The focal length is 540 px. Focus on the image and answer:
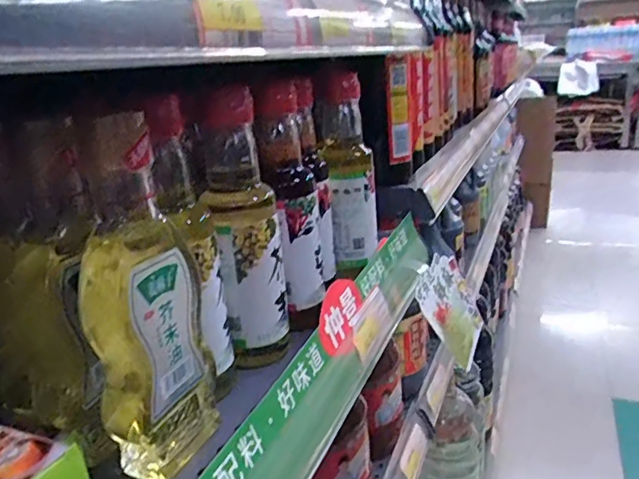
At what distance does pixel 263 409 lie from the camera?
0.918 feet

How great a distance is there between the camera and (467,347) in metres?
0.441

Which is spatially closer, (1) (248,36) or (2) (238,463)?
(1) (248,36)

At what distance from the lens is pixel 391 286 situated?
0.468 metres

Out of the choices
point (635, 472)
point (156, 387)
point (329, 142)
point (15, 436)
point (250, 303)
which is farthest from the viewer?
point (635, 472)

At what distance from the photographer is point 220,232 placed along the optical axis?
0.313 meters

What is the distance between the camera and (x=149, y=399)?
0.778 ft

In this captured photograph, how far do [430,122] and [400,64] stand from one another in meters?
0.181

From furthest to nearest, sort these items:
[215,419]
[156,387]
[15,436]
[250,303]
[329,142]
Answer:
[329,142] > [250,303] > [215,419] > [156,387] > [15,436]

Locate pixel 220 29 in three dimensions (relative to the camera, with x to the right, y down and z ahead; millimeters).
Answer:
(-36, -78, 199)

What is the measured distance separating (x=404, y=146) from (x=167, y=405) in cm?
41.8

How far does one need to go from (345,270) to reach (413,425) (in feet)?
0.892

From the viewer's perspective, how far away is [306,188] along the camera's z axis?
14.78 inches

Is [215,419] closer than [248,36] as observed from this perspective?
No

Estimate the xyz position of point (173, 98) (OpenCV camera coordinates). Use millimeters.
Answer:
(-73, -70, 269)

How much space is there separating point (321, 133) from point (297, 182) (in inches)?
4.11

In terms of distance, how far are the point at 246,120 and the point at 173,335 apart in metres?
0.134

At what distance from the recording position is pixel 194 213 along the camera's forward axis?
29.5 centimetres

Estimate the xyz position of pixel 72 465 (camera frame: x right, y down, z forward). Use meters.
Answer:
(-0.088, 0.080, 0.192)

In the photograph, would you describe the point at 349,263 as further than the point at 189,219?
Yes

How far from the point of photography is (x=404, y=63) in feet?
1.824

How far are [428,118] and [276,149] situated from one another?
1.322 feet

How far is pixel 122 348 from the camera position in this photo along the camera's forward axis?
0.761 ft
